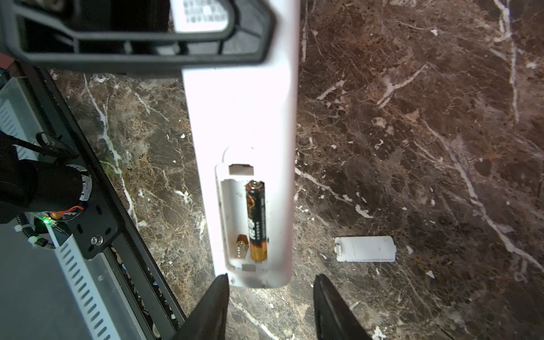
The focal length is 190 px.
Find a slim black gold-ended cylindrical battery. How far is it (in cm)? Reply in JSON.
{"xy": [254, 187], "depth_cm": 9.1}
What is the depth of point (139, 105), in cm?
30.2
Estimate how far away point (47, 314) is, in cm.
28.1
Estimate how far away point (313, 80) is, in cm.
25.1
